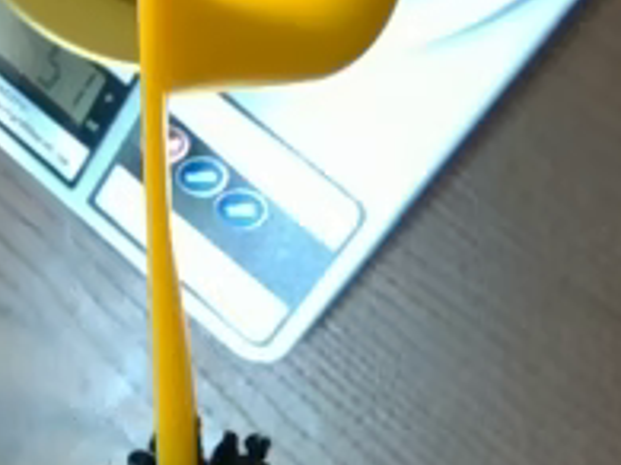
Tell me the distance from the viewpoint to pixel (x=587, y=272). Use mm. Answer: Maybe 282 mm.
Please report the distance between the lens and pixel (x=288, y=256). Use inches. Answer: Roughly 11.2 in.
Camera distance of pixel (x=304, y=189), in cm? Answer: Roughly 27.7 cm.
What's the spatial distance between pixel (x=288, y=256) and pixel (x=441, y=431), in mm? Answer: Looks like 68 mm.
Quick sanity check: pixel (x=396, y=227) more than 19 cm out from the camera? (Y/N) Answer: Y
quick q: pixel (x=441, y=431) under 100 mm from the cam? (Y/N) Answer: N
